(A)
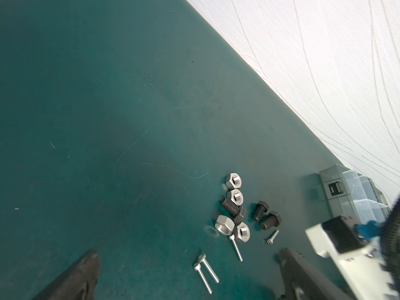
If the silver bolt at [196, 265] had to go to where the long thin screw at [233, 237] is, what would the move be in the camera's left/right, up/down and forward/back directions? Right 5.3 cm, up 1.6 cm, forward 3.9 cm.
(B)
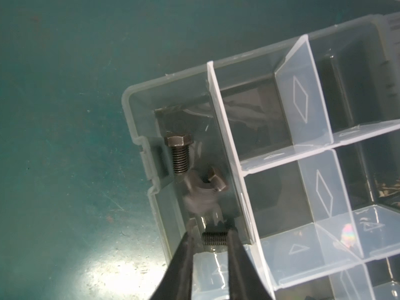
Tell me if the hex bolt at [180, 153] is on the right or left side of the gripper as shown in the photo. Left.
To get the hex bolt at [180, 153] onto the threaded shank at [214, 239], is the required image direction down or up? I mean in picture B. Down.
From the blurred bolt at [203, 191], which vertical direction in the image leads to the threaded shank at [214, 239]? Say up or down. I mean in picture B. Down.
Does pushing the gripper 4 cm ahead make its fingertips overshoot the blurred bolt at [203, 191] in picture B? No.
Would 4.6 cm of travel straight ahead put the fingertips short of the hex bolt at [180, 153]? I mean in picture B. Yes.
